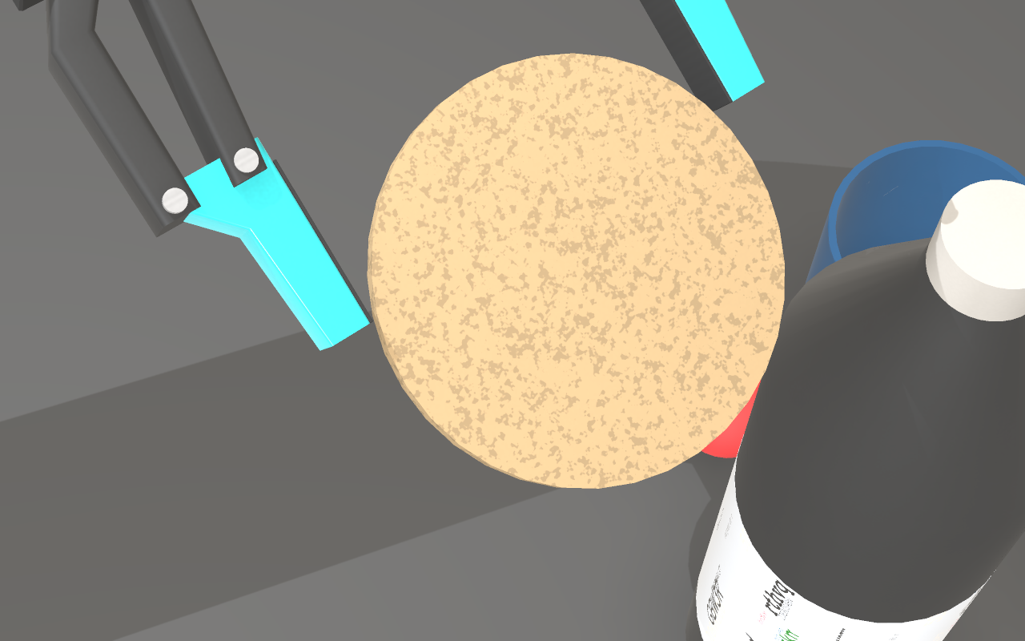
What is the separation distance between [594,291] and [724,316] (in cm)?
2.8

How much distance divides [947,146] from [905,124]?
0.125 m

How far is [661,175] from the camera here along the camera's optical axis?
347 millimetres

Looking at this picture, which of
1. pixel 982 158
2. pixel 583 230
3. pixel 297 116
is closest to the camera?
pixel 583 230

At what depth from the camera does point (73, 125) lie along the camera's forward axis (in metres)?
0.790

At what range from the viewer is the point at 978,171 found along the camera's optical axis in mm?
679

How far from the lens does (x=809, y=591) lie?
518 millimetres

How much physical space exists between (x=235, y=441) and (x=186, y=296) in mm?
74

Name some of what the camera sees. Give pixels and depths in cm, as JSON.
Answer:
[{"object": "coaster", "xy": [576, 272], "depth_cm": 34.0}]

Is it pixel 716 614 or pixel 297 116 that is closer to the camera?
pixel 716 614

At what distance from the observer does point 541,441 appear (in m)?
0.335

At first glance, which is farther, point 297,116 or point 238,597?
point 297,116

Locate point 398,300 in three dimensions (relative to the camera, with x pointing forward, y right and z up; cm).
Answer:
(32.9, -2.2, 0.4)

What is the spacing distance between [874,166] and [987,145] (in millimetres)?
141

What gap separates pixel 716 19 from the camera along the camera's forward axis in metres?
0.348

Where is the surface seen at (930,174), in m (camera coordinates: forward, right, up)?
(0.690, 0.168, 0.059)

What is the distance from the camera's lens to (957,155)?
0.676 metres

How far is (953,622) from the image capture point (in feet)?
1.811
